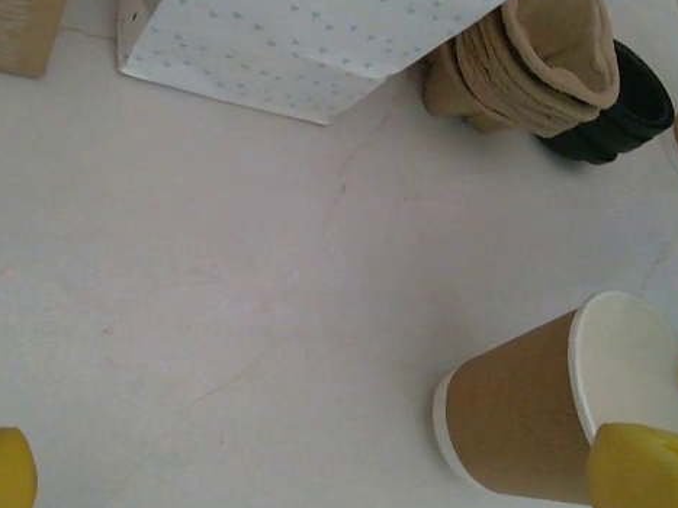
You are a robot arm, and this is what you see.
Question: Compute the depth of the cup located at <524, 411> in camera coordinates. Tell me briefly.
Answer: Approximately 0.233 meters.

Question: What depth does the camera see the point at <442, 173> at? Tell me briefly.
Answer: About 0.354 meters from the camera.

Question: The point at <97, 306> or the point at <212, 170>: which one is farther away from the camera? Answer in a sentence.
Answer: The point at <212, 170> sits farther back.

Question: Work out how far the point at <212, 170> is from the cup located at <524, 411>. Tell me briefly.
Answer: 0.168 meters or so.

